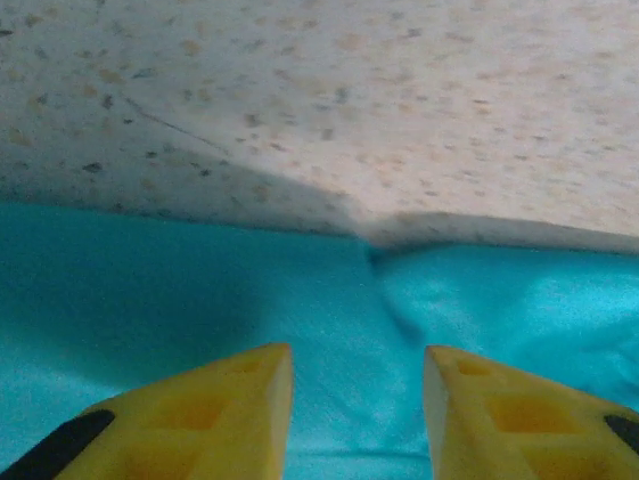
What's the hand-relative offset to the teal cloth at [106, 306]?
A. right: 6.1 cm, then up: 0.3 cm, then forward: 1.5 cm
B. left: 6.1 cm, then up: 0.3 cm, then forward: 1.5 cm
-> B
